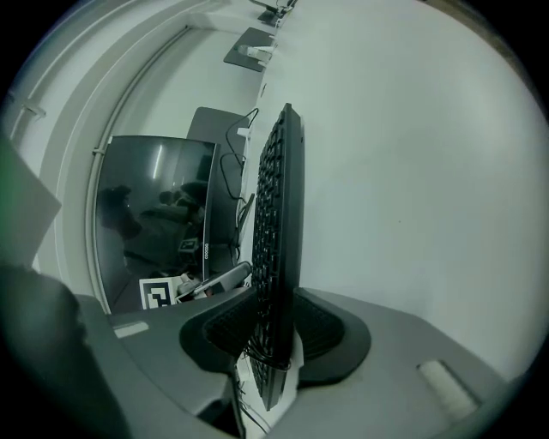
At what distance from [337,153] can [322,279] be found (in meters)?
0.098

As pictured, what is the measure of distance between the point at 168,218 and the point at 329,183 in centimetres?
37.6

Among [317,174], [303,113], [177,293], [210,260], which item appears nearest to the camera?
[317,174]

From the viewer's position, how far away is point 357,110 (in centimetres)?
6.7

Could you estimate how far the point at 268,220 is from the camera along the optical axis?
13.1cm

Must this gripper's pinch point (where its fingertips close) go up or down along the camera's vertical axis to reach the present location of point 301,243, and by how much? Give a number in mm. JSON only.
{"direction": "up", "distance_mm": 30}

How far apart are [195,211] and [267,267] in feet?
0.942

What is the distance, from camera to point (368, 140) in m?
0.063

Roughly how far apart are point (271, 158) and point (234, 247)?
14.43 inches

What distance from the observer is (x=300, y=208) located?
0.124 m

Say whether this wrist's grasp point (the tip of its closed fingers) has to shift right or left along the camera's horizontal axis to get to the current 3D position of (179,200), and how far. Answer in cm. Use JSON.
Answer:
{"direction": "left", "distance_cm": 24.3}

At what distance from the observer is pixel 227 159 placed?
0.451 metres

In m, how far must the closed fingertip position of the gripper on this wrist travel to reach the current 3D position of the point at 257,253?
0.052

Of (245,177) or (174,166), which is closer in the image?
(174,166)

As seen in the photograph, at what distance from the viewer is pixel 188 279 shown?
20.5 cm

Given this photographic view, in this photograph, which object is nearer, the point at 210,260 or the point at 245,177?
the point at 210,260

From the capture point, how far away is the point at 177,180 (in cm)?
29.1

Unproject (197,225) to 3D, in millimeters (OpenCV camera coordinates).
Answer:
(-207, 15, 321)

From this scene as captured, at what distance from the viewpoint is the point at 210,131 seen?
42.7 cm

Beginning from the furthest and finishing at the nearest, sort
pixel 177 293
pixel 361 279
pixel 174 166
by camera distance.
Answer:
1. pixel 174 166
2. pixel 177 293
3. pixel 361 279

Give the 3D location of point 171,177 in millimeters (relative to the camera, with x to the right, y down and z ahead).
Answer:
(-272, -113, 284)

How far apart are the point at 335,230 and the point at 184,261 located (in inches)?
15.07

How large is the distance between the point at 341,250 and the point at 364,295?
0.032m

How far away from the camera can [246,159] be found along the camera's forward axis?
1.539 feet

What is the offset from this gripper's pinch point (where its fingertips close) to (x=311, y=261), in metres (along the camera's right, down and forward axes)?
(0.039, -0.017, 0.001)

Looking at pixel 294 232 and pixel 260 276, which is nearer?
pixel 294 232

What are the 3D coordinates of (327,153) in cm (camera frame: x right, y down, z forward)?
(4.4, -5.6, 9.8)
